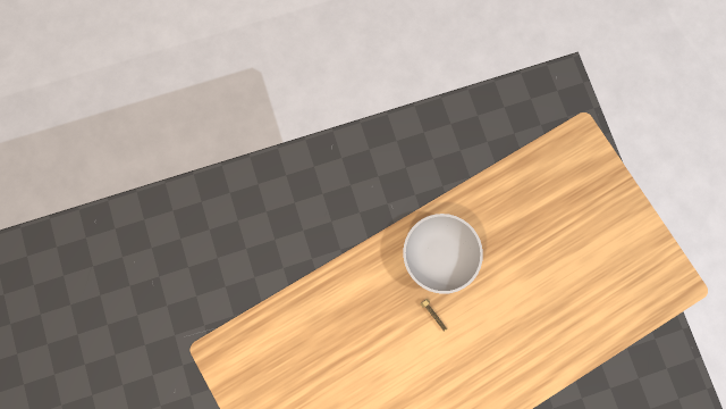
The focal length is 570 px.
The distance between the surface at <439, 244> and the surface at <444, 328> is 9.6 cm.
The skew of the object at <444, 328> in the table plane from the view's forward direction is 42 degrees.
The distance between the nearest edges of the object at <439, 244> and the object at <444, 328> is 1.6 cm.
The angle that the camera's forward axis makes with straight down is 9 degrees.
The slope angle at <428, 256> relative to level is 0 degrees.
